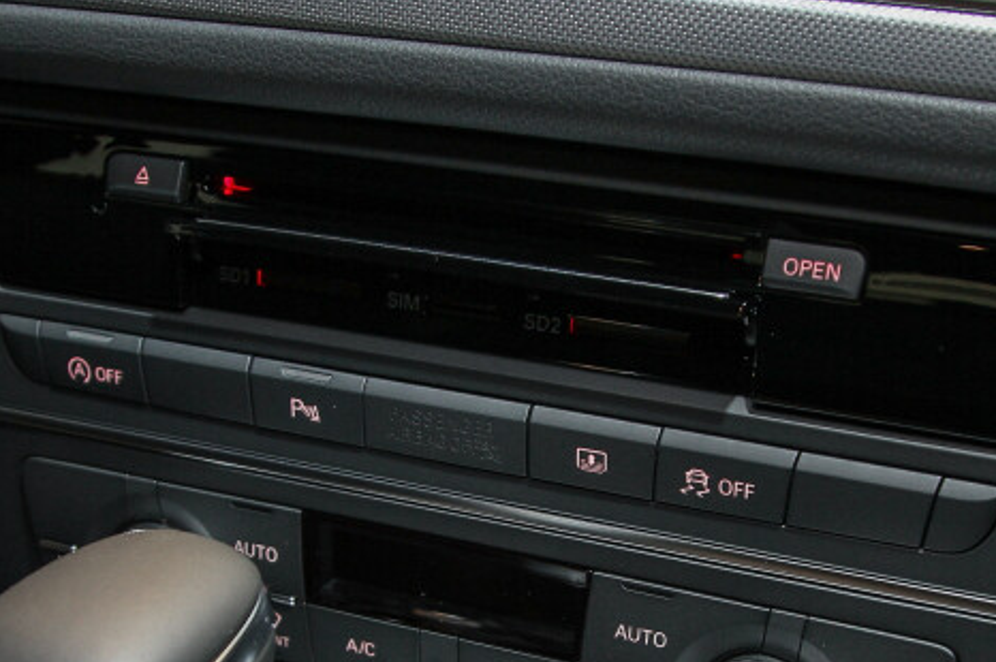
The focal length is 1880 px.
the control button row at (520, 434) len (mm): 214
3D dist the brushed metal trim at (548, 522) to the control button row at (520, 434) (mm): 23
